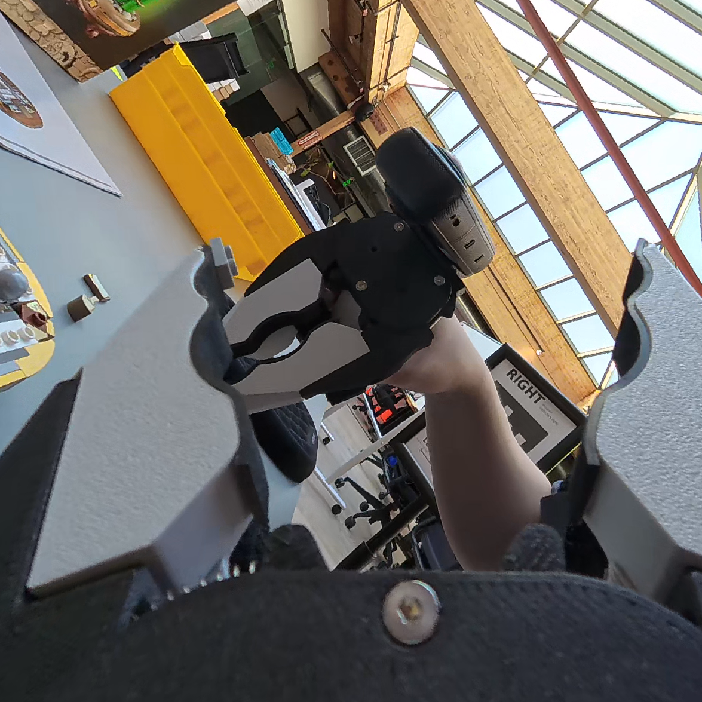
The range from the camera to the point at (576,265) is 451.1 centimetres.
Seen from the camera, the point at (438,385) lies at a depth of 31.9 centimetres.
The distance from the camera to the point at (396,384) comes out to 31.1 centimetres.
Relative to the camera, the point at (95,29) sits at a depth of 44.9 centimetres.
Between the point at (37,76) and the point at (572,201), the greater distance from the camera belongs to the point at (572,201).
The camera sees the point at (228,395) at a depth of 8.7 centimetres.
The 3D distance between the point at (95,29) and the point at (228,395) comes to 52.1 centimetres.
